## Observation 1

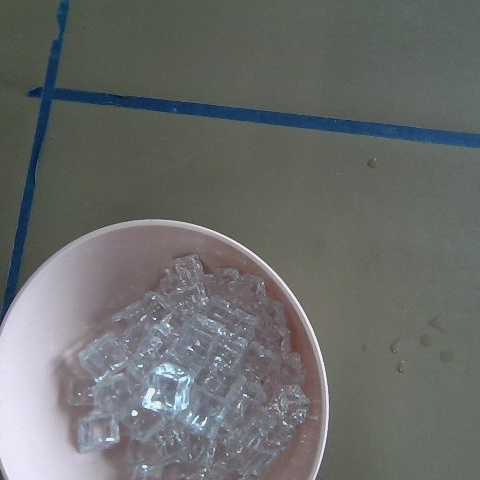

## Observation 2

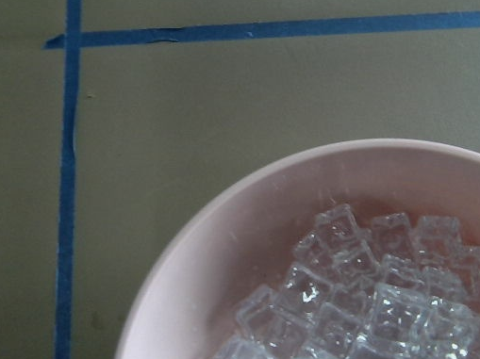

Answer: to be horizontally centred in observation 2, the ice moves left.
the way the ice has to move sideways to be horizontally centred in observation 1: right.
